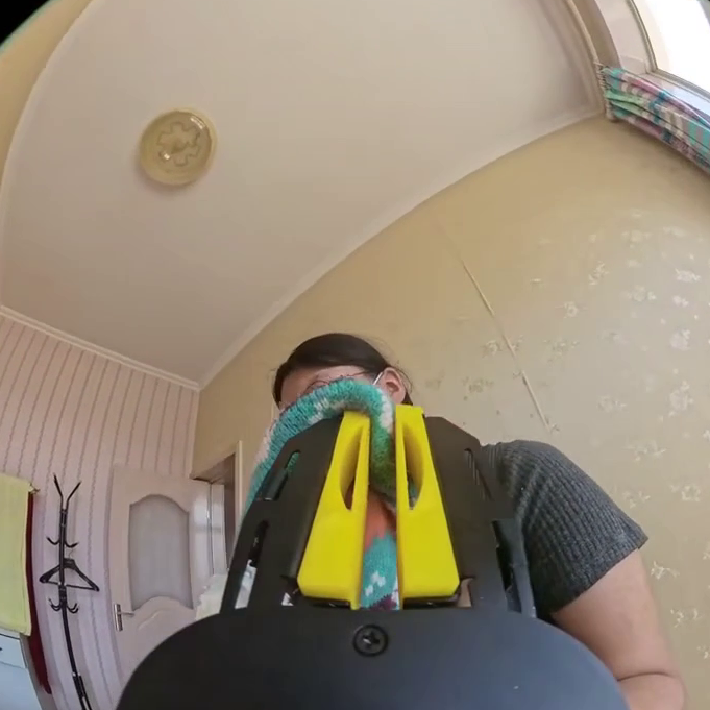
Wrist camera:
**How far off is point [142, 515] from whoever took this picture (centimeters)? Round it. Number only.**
173

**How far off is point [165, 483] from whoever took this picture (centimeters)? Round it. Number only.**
201

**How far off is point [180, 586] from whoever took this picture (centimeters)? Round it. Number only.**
160

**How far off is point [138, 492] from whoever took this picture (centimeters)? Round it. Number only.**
181

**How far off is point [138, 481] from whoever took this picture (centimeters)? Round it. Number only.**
186

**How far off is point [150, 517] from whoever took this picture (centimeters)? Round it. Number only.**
177

